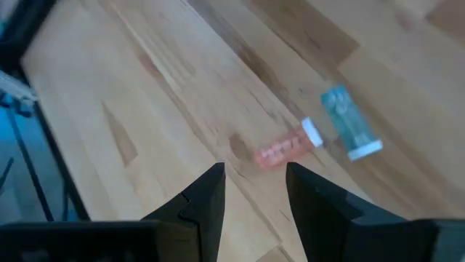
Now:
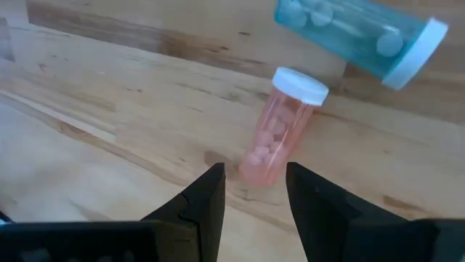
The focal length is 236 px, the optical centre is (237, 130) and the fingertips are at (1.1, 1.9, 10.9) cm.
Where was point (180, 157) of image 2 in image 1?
[216, 127]
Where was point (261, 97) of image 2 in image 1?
[287, 125]
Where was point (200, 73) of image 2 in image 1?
[263, 90]
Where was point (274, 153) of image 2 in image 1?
[275, 157]
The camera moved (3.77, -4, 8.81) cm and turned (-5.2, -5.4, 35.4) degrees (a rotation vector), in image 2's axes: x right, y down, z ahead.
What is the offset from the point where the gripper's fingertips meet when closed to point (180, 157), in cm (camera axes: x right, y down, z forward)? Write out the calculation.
In image 1: (216, 127)
Lens distortion: small
Without the rotation = (216, 127) rotated by (5.2, 5.4, -35.4) degrees = (233, 113)
Shift in x = 233 − 180 = 53 px
Pixels from centre = 233 − 237 = -4 px
Depth = (focal length × move right − pixels from centre × move ahead) / shift = (236 × 3.77 − (-4) × 8.81) / 53 = (889.72 − (-35.24)) / 53 = 924.96 / 53 = 17.5 cm
Right of the camera = (x − centre x) × depth / focal length = (180 − 237) × 17.5 / 236 = -4.2 cm
Down from the camera = (y − centre y) × depth / focal length = (157 − 130) × 17.5 / 236 = 2.0 cm
Offset = (right, down, depth) − fingertips = (-4.2, 2.0, 17.5) − (1.1, 1.9, 10.9) = (-5.3, 0.1, 6.6) cm
Would the fingertips close on that exact spot? no
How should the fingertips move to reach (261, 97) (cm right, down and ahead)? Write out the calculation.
In image 1: (287, 125)
Lens distortion: small
Without the rotation = (287, 125) rotated by (5.2, 5.4, -35.4) degrees = (291, 69)
Shift in x = 291 − 261 = 30 px
Pixels from centre = 291 − 237 = 54 px
Depth = (focal length × move right − pixels from centre × move ahead) / shift = (236 × 3.77 − 54 × 8.81) / 30 = (889.72 − 475.74) / 30 = 413.98 / 30 = 13.8 cm
Right of the camera = (x − centre x) × depth / focal length = (261 − 237) × 13.8 / 236 = 1.4 cm
Down from the camera = (y − centre y) × depth / focal length = (97 − 130) × 13.8 / 236 = -1.9 cm
Offset = (right, down, depth) − fingertips = (1.4, -1.9, 13.8) − (1.1, 1.9, 10.9) = (0.3, -3.8, 2.9) cm
Would the fingertips close on that exact spot? no
